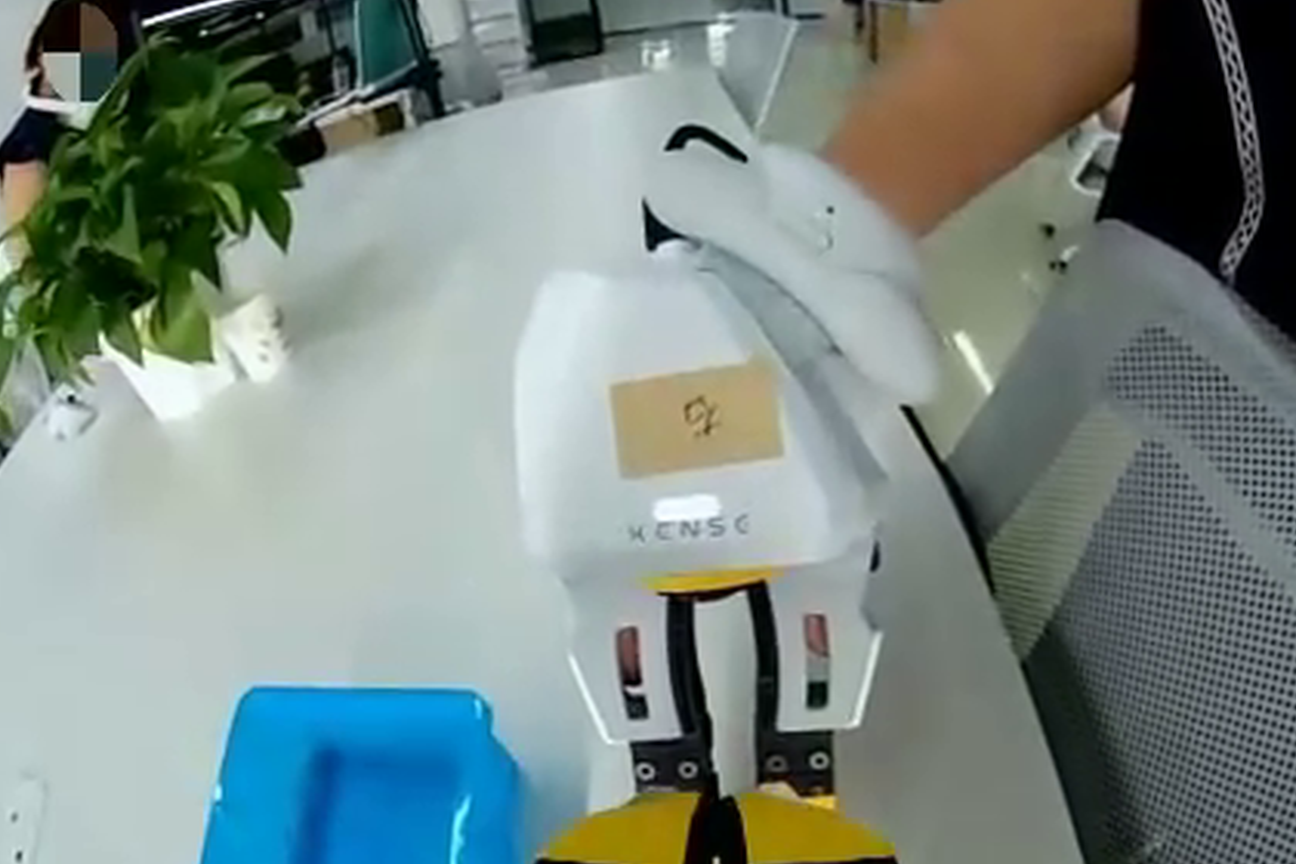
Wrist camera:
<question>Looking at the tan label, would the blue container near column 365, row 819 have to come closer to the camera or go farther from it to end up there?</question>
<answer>Closer</answer>
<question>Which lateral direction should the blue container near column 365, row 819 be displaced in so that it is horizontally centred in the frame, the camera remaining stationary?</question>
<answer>Right</answer>
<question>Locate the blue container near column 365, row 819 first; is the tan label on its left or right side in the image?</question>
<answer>Right</answer>
